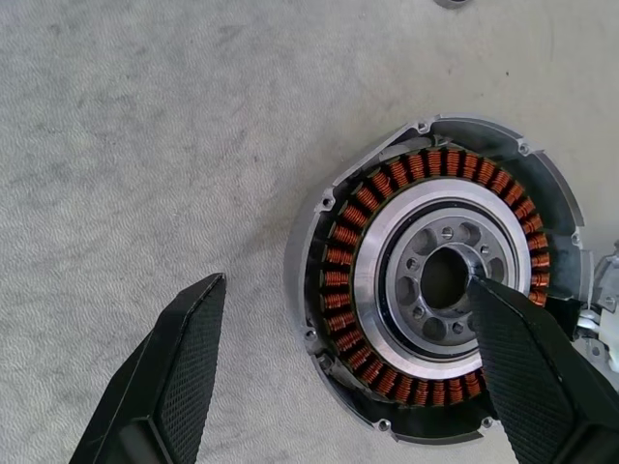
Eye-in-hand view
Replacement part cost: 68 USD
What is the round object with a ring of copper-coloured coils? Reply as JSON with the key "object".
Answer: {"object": "electric motor"}
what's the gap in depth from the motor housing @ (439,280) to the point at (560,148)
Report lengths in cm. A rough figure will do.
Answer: About 4cm
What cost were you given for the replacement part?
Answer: 68 USD
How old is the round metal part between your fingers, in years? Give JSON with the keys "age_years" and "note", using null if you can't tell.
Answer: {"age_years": null, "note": "The photo can't show how old it is."}
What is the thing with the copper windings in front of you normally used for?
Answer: It is normally used to turn electrical power into rotation.
